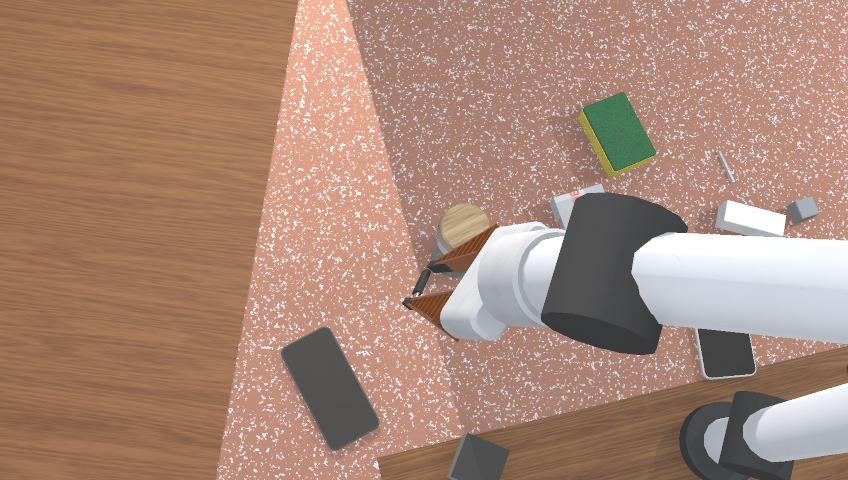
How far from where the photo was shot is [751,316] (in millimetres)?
549

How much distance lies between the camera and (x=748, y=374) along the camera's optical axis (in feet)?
4.049

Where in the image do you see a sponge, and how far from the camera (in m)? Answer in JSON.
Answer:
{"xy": [616, 135], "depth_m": 1.285}

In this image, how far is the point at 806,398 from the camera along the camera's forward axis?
909mm

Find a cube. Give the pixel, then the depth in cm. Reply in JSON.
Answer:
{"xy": [803, 209], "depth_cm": 128.3}

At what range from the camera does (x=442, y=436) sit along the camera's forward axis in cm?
119.7

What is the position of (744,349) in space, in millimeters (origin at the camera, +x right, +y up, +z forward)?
(429, -147, 1243)

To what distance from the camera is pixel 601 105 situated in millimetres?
1295

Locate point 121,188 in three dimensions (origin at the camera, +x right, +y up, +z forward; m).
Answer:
(-0.628, 0.107, 1.925)

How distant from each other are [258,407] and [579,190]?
0.516 metres

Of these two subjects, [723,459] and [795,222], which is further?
[795,222]

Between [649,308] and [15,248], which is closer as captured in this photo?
[649,308]

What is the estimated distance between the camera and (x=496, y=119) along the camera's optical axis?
1.319m

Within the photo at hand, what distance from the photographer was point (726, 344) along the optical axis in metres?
1.243

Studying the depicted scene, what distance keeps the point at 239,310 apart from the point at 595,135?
2.928 ft

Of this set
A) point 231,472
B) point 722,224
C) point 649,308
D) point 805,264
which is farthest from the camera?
point 722,224

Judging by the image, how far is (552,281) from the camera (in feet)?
2.028

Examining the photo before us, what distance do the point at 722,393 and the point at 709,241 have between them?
2.383ft

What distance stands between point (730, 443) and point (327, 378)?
49.8 cm
